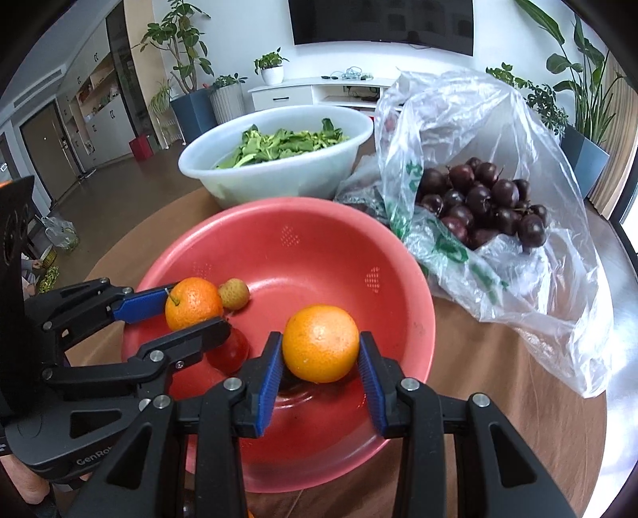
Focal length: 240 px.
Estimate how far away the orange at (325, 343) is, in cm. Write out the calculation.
True size ≈ 3.4 cm
Edges: (282, 343), (358, 343)
Apparent size = 358 − 282 = 76 px
Distance from the camera = focal length × true size ÷ apparent size = 240 × 3.4 ÷ 76 = 10.7 cm
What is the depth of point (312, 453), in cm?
8.8
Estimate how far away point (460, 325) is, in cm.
16.9
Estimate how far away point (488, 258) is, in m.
0.154
